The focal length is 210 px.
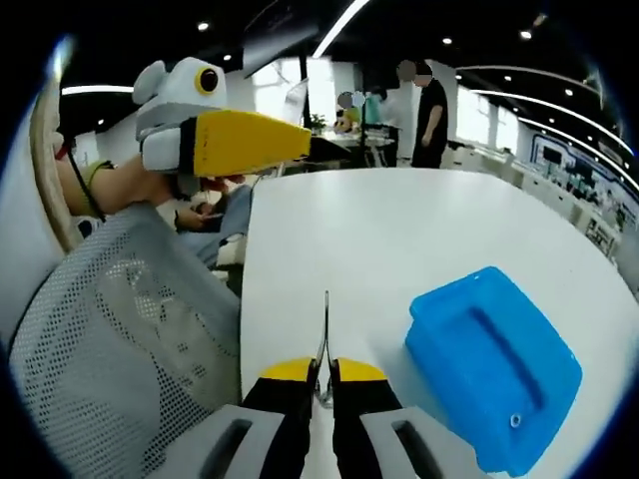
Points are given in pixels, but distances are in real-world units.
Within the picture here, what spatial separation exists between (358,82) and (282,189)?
5.249ft

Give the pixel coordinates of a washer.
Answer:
[516, 420]

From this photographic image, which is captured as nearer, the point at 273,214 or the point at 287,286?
the point at 287,286

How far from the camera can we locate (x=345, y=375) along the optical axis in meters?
0.082

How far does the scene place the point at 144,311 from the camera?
12.0 centimetres

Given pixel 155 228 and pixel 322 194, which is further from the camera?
pixel 322 194

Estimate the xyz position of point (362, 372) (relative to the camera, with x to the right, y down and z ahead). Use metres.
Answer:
(0.018, 0.053, 0.084)

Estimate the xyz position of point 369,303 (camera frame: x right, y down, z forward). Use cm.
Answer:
(4.9, 5.0, 21.2)

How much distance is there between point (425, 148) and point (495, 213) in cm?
138.0

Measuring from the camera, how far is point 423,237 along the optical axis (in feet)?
1.025

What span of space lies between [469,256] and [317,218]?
0.269 m

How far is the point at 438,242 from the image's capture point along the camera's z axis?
29.6 cm

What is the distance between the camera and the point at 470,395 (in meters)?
0.083

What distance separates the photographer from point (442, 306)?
15.8 cm

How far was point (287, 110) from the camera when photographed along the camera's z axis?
76.7 centimetres

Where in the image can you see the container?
(494, 364)

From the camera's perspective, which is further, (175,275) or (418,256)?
(418,256)

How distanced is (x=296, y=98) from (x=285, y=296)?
0.797 metres

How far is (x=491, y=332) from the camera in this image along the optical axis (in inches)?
6.04
